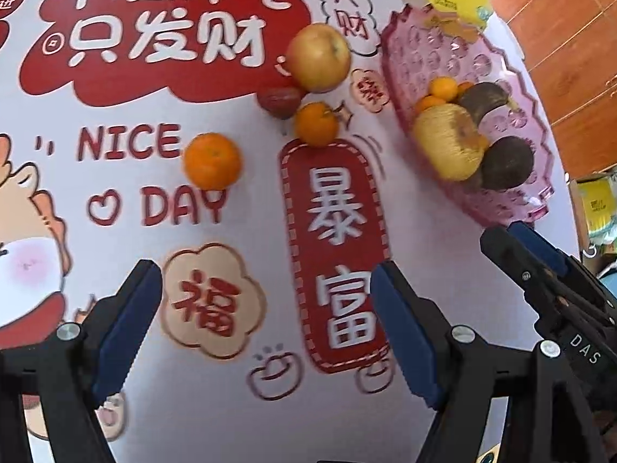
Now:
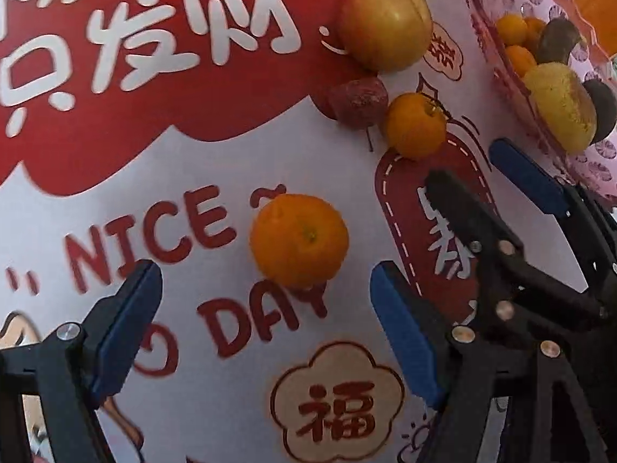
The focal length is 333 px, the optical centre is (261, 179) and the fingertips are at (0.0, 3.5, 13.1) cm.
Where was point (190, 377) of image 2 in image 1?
[119, 232]
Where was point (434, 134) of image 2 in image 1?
[325, 129]
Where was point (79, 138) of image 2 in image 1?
[112, 79]
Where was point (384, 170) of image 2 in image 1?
[289, 149]
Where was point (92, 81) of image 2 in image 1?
[130, 51]
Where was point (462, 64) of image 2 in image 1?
[386, 104]
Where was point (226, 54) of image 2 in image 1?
[212, 58]
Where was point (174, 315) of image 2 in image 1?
[126, 188]
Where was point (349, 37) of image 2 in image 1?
[289, 63]
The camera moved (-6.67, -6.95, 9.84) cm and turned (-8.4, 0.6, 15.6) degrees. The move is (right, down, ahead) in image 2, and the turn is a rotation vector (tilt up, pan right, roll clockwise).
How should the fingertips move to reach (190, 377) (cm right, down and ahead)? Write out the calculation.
Match in image 1: (119, 232)
Lens distortion: too large to triangulate
Depth: about 15.0 cm
Right of the camera: about -3.7 cm
Down from the camera: about 10.4 cm
Offset = (right, down, depth) - fingertips = (-3.7, 10.4, 15.0) - (0.0, 3.5, 13.1) = (-3.7, 6.9, 1.9) cm
Between the fingers? no
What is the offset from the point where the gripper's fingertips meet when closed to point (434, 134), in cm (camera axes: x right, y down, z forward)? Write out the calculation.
Match in image 1: (325, 129)
Lens distortion: too large to triangulate
Depth: about 17.1 cm
Right of the camera: about 9.9 cm
Down from the camera: about -2.6 cm
Offset = (right, down, depth) - fingertips = (9.9, -2.6, 17.1) - (0.0, 3.5, 13.1) = (9.9, -6.1, 4.0) cm
Between the fingers? no
